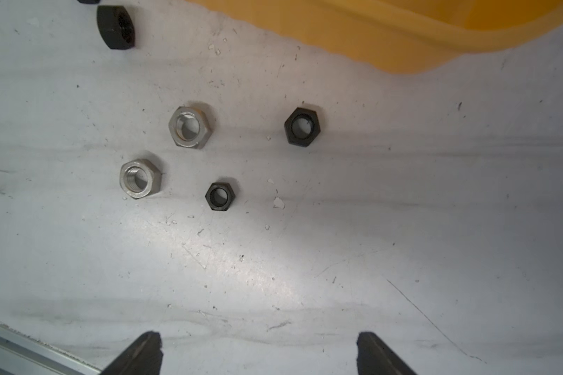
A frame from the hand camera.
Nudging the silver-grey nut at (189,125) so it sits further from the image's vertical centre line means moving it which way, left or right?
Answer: left
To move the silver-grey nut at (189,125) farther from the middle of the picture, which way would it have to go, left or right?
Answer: left
